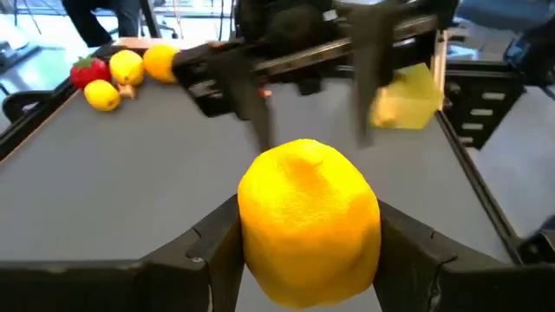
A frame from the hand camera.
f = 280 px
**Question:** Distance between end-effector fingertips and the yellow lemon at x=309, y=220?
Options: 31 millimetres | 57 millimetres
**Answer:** 31 millimetres

